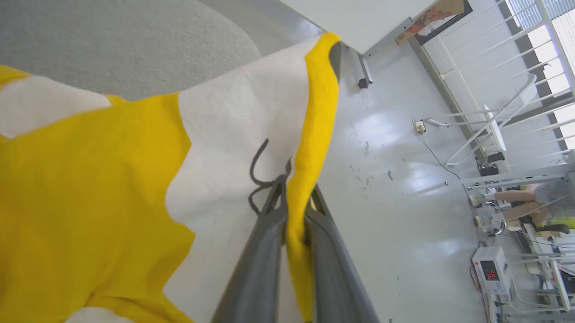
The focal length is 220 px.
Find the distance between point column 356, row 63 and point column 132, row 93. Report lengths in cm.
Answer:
Approx. 145.7 centimetres.
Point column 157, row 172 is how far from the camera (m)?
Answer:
Approx. 0.144 metres.
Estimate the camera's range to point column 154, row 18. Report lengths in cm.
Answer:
Approx. 22.9 centimetres.
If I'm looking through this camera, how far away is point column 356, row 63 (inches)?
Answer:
Approx. 55.3 inches.
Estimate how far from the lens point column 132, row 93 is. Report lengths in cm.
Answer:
Approx. 18.6 centimetres.
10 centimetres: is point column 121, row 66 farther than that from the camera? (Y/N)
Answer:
Y.
